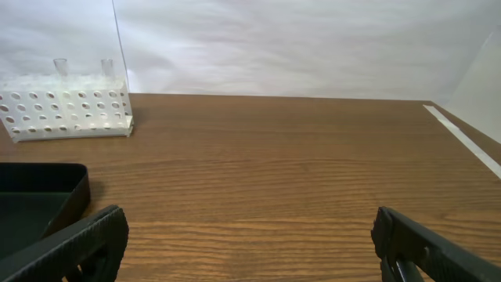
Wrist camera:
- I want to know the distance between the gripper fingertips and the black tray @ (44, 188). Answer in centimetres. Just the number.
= 34
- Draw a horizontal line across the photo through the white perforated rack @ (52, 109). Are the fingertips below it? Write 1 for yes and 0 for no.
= 1
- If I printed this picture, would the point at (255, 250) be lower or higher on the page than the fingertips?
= lower
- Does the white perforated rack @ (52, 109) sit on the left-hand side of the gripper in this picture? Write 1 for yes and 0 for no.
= 1
